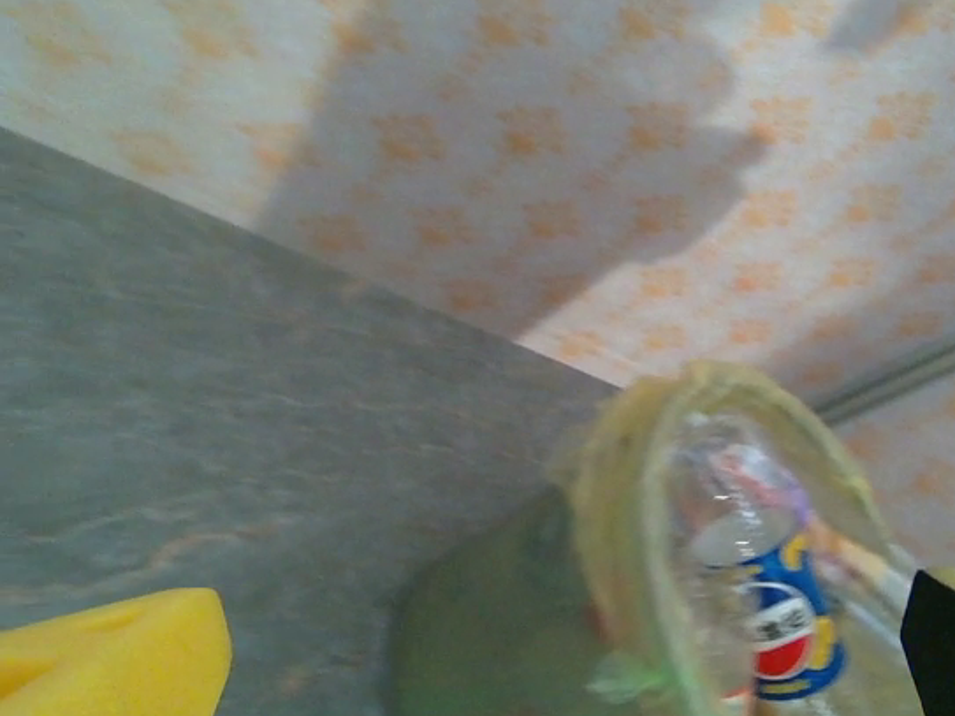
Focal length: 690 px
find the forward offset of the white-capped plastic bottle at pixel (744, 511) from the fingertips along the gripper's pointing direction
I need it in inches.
Approx. 7.8 inches.
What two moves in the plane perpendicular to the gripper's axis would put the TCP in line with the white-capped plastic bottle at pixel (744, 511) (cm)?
The gripper should go 8.8 centimetres right and 14.3 centimetres down.
